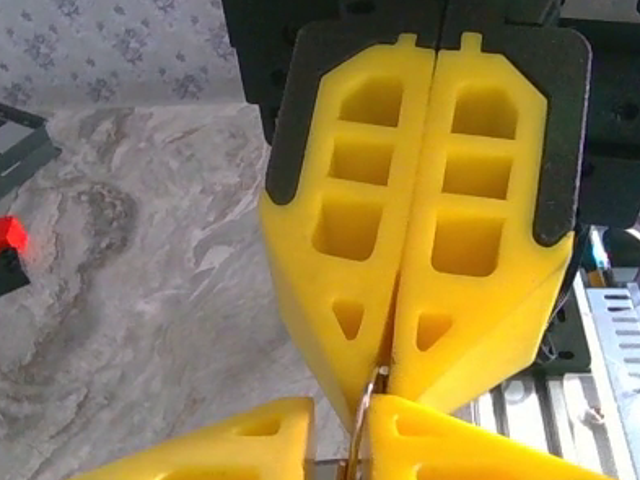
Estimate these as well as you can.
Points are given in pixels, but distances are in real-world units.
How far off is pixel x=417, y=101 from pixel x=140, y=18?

The distance is about 70.0 centimeters.

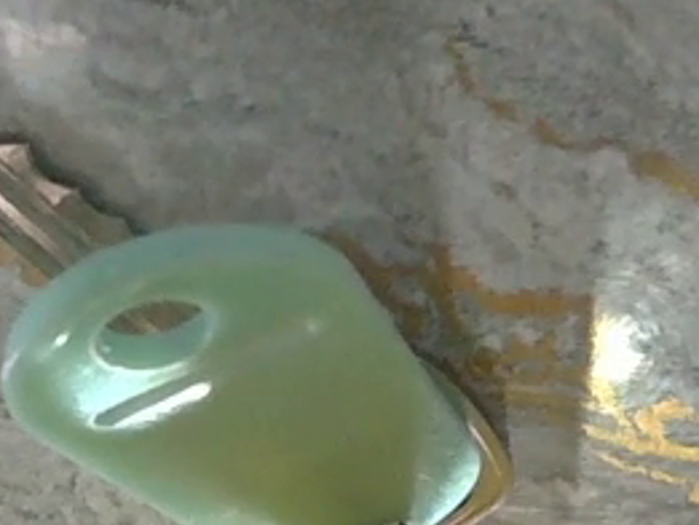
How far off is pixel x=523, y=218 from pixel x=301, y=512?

The distance is about 3.3 centimeters.

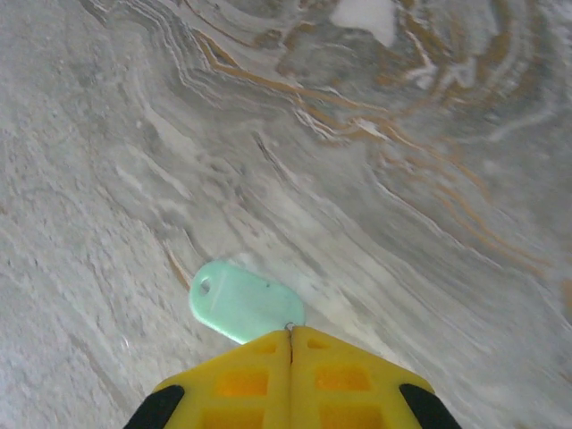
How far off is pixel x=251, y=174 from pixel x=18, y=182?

The distance is about 10.1 centimeters.

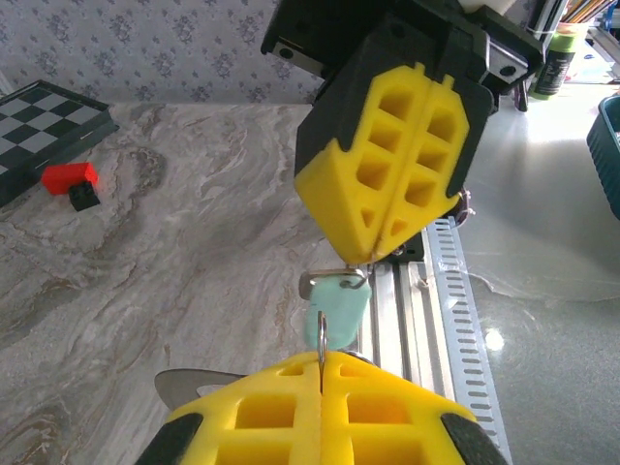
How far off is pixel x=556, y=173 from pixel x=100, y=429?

The distance is about 65.6 centimeters.

